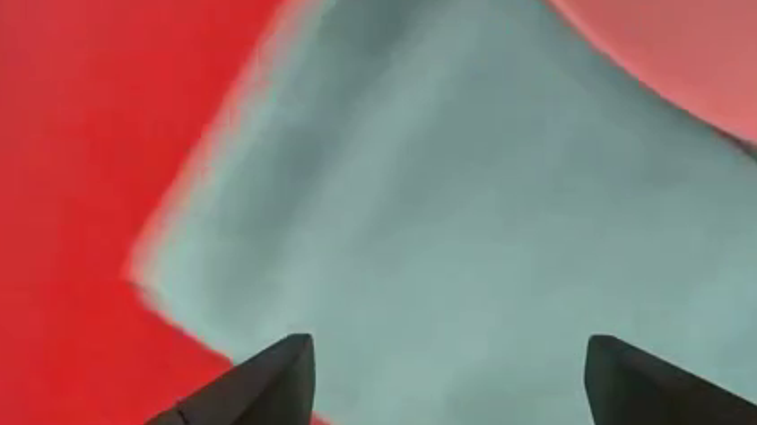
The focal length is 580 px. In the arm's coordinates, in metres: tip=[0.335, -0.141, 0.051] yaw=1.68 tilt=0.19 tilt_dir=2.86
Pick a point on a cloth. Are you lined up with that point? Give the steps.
Cloth: pixel (463, 207)
Spot straight below the gripper: (436, 316)
Gap right in the image ≈ 0.006 m
Gap up in the image ≈ 0.028 m
Image right, in the arm's axes = (cos(yaw), sin(yaw)) = (cos(1.68), sin(1.68)) = (-0.109, 0.994)
Image up, in the arm's axes = (-sin(yaw), cos(yaw)) = (-0.994, -0.109)
Move = gap right * image right + gap up * image up = 0.006 * (-0.109, 0.994) + 0.028 * (-0.994, -0.109) = (-0.028, 0.003) m
New position = tip + move = (0.335, -0.141) + (-0.028, 0.003) = (0.307, -0.138) m
Distance to move = sqrt((-0.028)^2 + 0.003^2) = 0.028 m
Lined up (within 0.02 m)? 0.028 >= 0.02, so no
